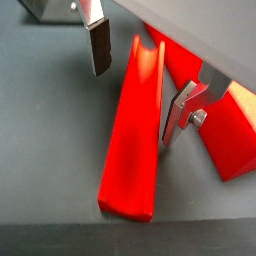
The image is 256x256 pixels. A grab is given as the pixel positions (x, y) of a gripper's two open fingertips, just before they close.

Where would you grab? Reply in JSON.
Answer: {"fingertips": [[109, 108], [167, 122]]}

